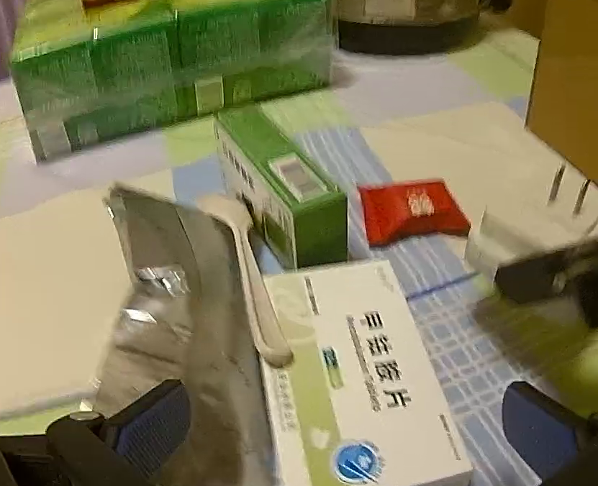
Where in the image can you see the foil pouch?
(186, 303)

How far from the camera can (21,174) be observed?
359 mm

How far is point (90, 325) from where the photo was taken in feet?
0.854

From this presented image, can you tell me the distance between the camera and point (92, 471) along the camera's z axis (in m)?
0.075

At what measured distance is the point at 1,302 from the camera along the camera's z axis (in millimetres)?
267

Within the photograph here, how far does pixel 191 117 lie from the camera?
1.337ft

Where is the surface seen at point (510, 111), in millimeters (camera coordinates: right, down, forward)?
(171, -110, 408)

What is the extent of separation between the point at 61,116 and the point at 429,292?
0.286 meters

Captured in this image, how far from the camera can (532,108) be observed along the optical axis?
1.178ft

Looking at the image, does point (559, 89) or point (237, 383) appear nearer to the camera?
point (237, 383)

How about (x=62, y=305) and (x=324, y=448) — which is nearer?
(x=324, y=448)

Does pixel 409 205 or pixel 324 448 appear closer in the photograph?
pixel 324 448

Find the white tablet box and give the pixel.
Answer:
[358,375]

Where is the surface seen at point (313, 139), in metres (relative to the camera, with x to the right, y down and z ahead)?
(0.010, -0.074, 0.379)

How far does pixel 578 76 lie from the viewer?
30.4cm

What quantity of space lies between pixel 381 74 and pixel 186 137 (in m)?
0.186

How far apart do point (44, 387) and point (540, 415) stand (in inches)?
8.59

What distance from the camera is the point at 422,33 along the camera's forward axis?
1.539ft

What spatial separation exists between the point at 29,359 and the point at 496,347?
231 millimetres
